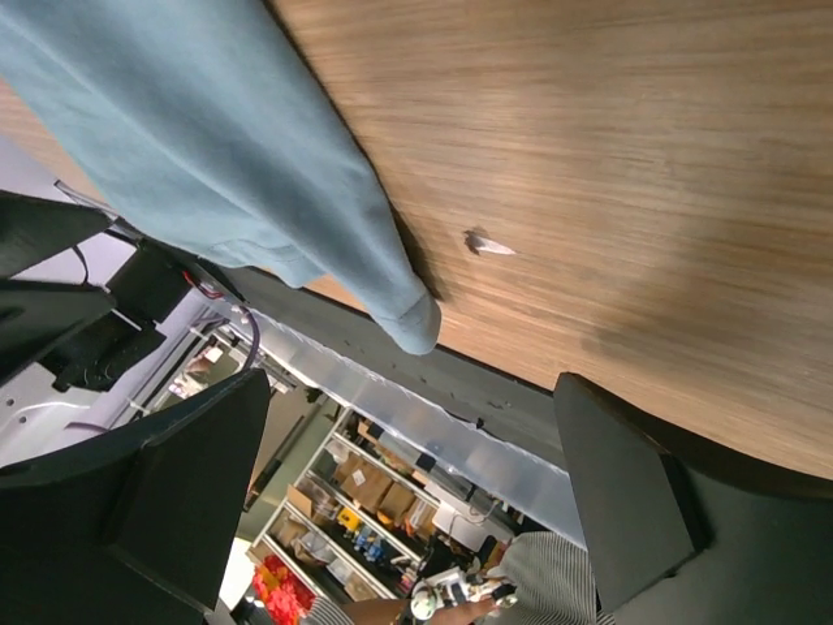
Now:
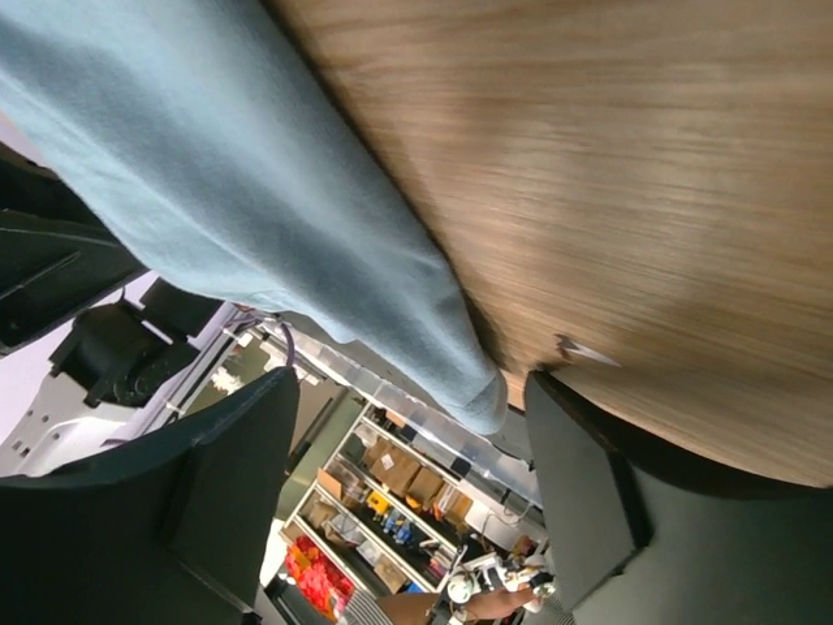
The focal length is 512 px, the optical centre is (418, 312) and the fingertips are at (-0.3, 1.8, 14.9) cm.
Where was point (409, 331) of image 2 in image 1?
[345, 244]
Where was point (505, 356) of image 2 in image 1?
[435, 279]
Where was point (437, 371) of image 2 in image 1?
[371, 282]
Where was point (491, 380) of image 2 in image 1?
[421, 296]
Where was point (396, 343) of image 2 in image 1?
[334, 254]
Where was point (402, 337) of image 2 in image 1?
[340, 249]
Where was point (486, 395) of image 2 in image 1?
[416, 310]
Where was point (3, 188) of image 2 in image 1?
out of view
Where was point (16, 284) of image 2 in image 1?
out of view
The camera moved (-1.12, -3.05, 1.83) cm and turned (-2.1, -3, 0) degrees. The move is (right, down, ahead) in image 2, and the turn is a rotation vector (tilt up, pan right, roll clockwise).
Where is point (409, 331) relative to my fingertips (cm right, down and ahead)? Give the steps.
Same point in image 1: (345, 244)
Lens distortion: small
Corrected for the turn = (345, 244) rotated by (2.1, 3, 0) degrees = (372, 225)
Shift in y = 225 - 331 = -106 px
Pixels from centre = 225 - 312 = -87 px
Depth = (focal length * move down - pixels from centre * move ahead) / shift = (512 * (-3.05) - (-87) * 1.83) / (-106) = (-1561.6 - (-159.21)) / (-106) = -1402.39 / (-106) = 13.2 cm
Right of the camera = (x - centre x) * depth / focal length = (409 - 418) * 13.2 / 512 = -0.2 cm
Down from the camera = (y - centre y) * depth / focal length = (331 - 312) * 13.2 / 512 = 0.5 cm
From the fingertips = (right, down, depth) - fingertips = (-0.2, 0.5, 13.2) - (-0.3, 1.8, 14.9) = (0.1, -1.3, -1.7) cm
Would closing now pinch that exact spot? no
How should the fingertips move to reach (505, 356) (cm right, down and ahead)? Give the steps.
Same point in image 1: (435, 279)
Lens distortion: small
Corrected for the turn = (435, 279) rotated by (2.1, 3, 0) degrees = (462, 260)
Shift in y = 260 - 356 = -96 px
Pixels from centre = 260 - 312 = -52 px
Depth = (focal length * move down - pixels from centre * move ahead) / shift = (512 * (-3.05) - (-52) * 1.83) / (-96) = (-1561.6 - (-95.16)) / (-96) = -1466.44 / (-96) = 15.3 cm
Right of the camera = (x - centre x) * depth / focal length = (505 - 418) * 15.3 / 512 = 2.6 cm
Down from the camera = (y - centre y) * depth / focal length = (356 - 312) * 15.3 / 512 = 1.3 cm
From the fingertips = (right, down, depth) - fingertips = (2.6, 1.3, 15.3) - (-0.3, 1.8, 14.9) = (2.9, -0.5, 0.4) cm
Would closing now pinch that exact spot? maybe
